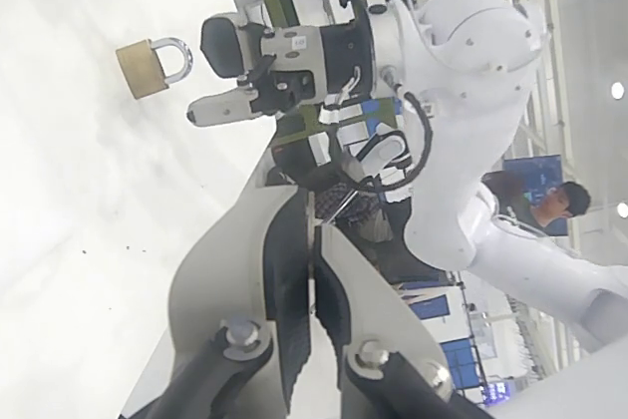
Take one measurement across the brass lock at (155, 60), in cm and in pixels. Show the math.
Actual size: about 4.3 cm
Edges: (148, 39), (165, 87)
Apparent size = sqrt((165 - 148)^2 + (87 - 39)^2) = 51 px
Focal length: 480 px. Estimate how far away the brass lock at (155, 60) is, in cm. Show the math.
Depth = focal length * actual size / apparent size = 480 * 4.3 / 51 = 40.5 cm
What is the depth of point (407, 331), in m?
0.098
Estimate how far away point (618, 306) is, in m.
0.602
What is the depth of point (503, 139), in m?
0.424
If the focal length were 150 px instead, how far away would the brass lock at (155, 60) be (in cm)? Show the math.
Depth = focal length * actual size / apparent size = 150 * 4.3 / 51 = 12.6 cm
